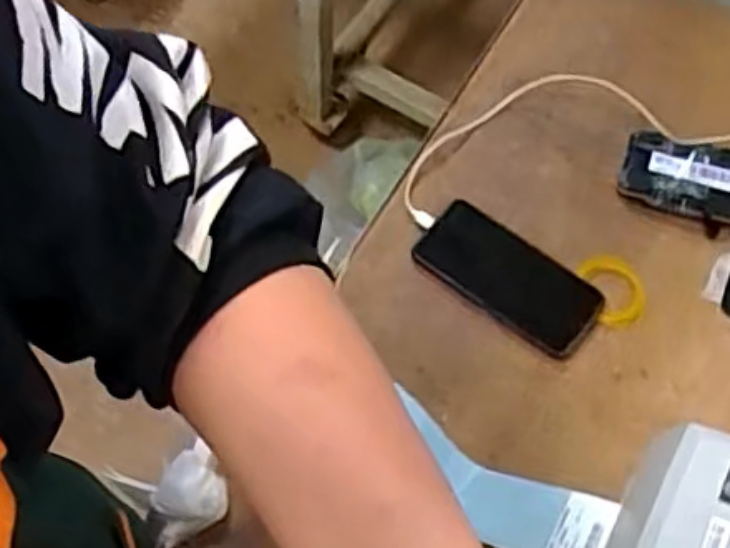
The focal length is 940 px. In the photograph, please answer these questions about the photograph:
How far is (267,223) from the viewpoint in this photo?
400mm

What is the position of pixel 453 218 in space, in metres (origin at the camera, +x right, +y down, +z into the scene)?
(0.078, -0.048, 0.828)

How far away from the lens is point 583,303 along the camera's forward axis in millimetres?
803

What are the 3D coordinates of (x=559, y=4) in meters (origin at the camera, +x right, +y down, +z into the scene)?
(0.194, -0.267, 0.950)

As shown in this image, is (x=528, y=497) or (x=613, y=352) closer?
(x=528, y=497)

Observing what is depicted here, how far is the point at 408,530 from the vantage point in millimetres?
320

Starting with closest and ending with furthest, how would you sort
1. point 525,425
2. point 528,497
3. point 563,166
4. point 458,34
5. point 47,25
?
point 47,25 < point 528,497 < point 525,425 < point 563,166 < point 458,34

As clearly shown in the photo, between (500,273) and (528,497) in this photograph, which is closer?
(528,497)

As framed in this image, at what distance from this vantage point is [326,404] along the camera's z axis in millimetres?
357

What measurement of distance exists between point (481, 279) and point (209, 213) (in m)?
0.453

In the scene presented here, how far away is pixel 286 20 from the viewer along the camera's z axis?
1.928m

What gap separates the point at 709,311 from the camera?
80.7cm

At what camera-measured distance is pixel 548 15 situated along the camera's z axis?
937mm

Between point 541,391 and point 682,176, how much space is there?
0.239 m

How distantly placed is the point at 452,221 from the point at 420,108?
78.6 centimetres

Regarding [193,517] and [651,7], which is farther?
[651,7]

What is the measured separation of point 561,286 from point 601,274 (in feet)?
0.124

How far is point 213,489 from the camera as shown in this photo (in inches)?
28.33

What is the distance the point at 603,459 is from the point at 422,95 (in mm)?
929

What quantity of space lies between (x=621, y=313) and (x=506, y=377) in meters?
0.119

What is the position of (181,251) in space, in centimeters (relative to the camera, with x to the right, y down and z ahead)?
(-7.2, -0.9, 37.0)

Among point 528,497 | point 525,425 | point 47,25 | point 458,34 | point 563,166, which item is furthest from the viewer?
point 458,34

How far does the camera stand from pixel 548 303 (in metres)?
0.797
